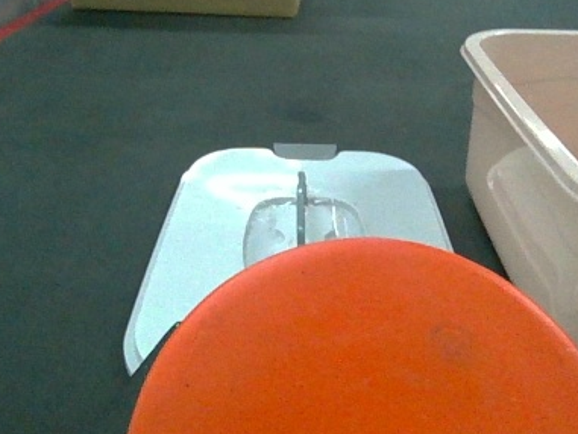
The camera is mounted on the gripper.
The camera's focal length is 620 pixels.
What's the z-distance of the orange disc at (389, 418) from the camera, in mm?

63 mm.

Pick the nearer of point (76, 166) and point (94, 404).

Point (94, 404).

Need depth of point (152, 150) from the camera. [mm]

674 mm.

please estimate depth for point (355, 301)
[mm]

66 mm.

Measure the orange disc at (389, 418) to point (21, 358), straight line. [mm]

390 mm.

